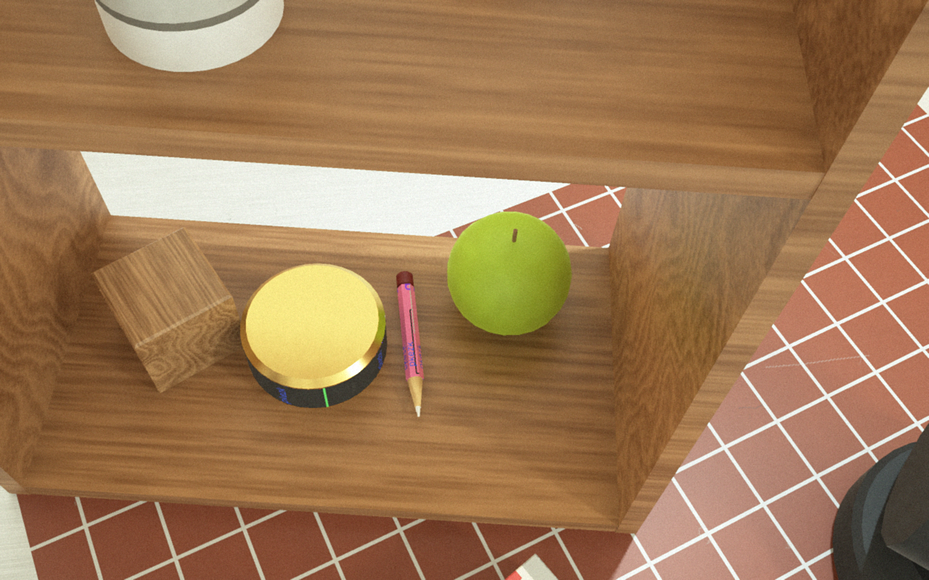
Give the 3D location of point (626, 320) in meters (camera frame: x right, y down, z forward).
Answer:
(0.094, 0.017, 0.530)

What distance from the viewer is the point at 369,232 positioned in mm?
612

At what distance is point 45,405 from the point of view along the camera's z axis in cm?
53.2

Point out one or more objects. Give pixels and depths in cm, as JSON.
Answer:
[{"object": "can", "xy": [314, 336], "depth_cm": 52.9}]

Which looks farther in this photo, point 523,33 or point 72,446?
point 72,446

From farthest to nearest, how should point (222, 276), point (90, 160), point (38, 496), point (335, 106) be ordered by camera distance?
point (90, 160) > point (222, 276) > point (38, 496) > point (335, 106)

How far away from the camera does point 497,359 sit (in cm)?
56.4

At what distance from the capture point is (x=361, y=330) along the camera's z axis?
0.532 metres

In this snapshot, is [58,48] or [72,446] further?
[72,446]

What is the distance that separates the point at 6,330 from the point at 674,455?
0.347 meters

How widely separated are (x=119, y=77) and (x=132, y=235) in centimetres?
36.6

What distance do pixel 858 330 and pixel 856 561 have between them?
0.171 m

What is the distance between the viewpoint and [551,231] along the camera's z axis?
545 mm

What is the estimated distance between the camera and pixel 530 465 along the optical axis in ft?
1.735

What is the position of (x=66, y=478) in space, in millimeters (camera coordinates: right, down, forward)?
(-224, 106, 514)

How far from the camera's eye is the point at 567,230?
2.079 ft

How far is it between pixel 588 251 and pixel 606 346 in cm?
7.2

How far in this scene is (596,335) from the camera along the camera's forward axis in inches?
22.70
